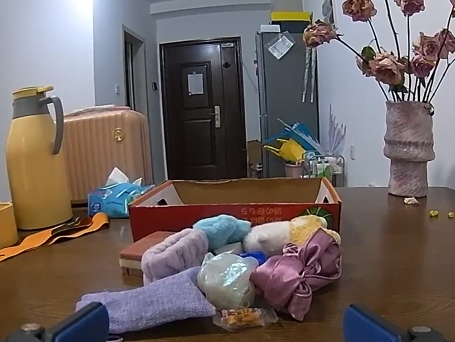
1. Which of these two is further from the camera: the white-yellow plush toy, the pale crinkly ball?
the white-yellow plush toy
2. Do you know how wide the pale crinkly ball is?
5.4 centimeters
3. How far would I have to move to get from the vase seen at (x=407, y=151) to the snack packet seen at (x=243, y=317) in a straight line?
66.2 centimeters
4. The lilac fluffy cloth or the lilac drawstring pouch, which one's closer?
the lilac drawstring pouch
